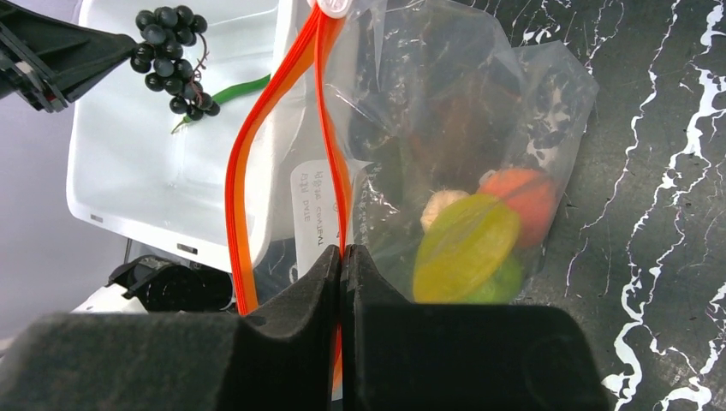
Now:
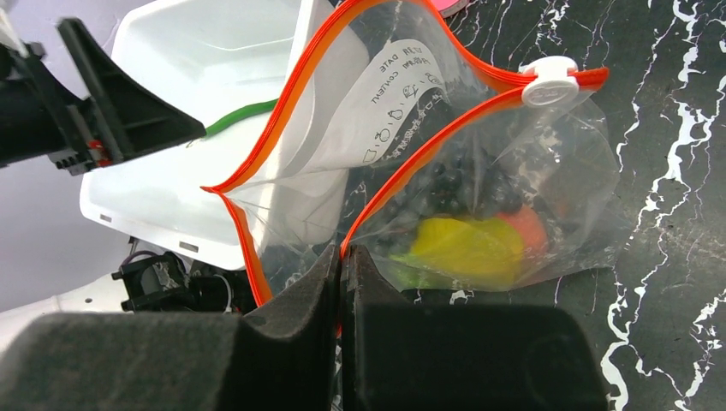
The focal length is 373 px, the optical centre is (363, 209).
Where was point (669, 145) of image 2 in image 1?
[689, 117]
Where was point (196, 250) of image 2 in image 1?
[195, 252]
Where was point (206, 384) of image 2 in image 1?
on the gripper
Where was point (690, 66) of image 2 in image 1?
[714, 27]
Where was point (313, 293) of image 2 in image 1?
on the gripper
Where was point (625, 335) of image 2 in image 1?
[639, 315]
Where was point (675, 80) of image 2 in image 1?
[696, 44]
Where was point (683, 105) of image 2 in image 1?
[705, 73]
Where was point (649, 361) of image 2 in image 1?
[663, 341]
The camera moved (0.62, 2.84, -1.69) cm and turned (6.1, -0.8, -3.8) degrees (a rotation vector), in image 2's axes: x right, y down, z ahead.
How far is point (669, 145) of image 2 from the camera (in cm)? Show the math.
Match in image 1: (689, 117)
Lens distortion: small
Without the rotation = (689, 117) rotated by (-6.1, 0.8, 3.8) degrees = (697, 179)
Parallax in y = 179 − 145 = 34 px
Pixels from centre = 179 − 209 = -30 px
Depth = (focal length × move down − pixels from centre × move ahead) ÷ parallax = (373 × 2.84 − (-30) × (-1.69)) ÷ 34 = (1059.32 − 50.7) ÷ 34 = 1008.62 ÷ 34 = 29.7 cm
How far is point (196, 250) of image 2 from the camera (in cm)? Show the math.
Match in image 1: (195, 252)
Lens distortion: small
Without the rotation = (195, 252) rotated by (-6.1, 0.8, 3.8) degrees = (195, 281)
Parallax in y = 281 − 250 = 31 px
Pixels from centre = 281 − 209 = 72 px
Depth = (focal length × move down − pixels from centre × move ahead) ÷ parallax = (373 × 2.84 − 72 × (-1.69)) ÷ 31 = (1059.32 − (-121.68)) ÷ 31 = 1181 ÷ 31 = 38.1 cm
